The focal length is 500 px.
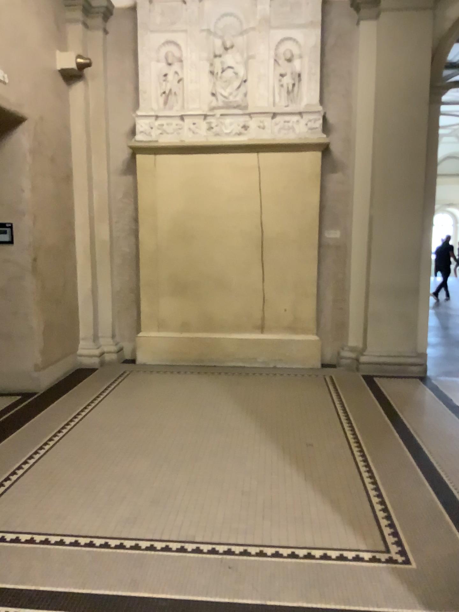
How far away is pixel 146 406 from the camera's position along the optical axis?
4.62 metres

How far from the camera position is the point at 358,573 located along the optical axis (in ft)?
7.75

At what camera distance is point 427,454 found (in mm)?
3625

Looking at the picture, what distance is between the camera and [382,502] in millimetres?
2963

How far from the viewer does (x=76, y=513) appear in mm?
2850

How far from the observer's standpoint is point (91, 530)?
269cm

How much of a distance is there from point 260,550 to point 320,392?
2.59 m

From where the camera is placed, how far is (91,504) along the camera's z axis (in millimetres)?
2949

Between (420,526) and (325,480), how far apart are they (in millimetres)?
657

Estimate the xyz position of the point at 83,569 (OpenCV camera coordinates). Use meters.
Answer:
(-0.69, 1.28, 2.39)

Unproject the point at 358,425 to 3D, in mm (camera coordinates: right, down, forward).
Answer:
(1070, 1039, 4137)

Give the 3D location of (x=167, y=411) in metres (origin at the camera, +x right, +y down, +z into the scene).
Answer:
(-0.55, 1.00, 4.51)

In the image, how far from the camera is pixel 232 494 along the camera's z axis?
3072mm

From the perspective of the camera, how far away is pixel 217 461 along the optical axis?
3.52 meters

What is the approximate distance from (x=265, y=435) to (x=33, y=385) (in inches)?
96.1

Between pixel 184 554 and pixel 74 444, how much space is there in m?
1.59
